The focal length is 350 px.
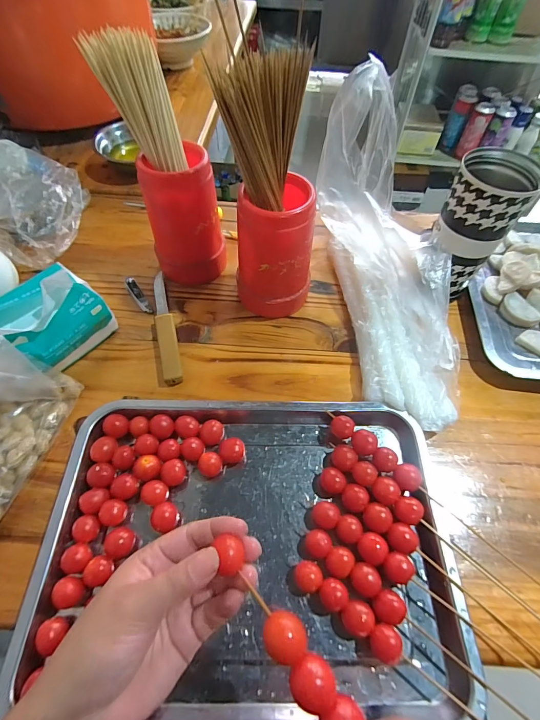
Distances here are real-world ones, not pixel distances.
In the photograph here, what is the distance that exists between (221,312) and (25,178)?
34.0 cm

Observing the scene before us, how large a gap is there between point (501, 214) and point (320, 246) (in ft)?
0.812

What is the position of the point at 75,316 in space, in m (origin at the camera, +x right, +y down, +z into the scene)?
(-0.214, -0.047, 0.381)

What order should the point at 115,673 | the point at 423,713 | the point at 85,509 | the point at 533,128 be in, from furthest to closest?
the point at 533,128
the point at 85,509
the point at 423,713
the point at 115,673

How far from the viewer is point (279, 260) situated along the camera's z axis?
14.98 inches

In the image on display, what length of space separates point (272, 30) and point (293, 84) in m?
2.538

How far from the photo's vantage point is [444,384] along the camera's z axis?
380 millimetres

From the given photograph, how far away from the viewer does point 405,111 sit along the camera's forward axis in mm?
1174

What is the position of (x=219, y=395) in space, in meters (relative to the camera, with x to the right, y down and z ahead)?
(-0.058, 0.040, 0.395)

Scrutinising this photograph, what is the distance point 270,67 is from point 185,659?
432 millimetres

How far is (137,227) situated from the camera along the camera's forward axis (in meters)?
0.553

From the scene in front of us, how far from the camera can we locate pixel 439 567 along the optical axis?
293 mm

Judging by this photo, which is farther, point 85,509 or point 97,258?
point 97,258

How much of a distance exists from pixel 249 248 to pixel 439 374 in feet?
0.828

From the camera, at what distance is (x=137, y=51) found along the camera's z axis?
318 mm

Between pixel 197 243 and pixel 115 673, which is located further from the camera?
pixel 197 243

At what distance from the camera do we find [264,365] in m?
0.421

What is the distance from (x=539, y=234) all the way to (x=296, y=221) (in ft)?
1.458

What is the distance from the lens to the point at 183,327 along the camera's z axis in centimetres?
44.4

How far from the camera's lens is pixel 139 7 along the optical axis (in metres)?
0.632

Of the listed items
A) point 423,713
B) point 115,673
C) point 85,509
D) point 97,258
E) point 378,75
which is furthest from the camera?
point 97,258

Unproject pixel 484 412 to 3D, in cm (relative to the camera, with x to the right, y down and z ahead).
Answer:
(24.4, 6.0, 39.6)

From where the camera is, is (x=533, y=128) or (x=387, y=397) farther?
(x=533, y=128)
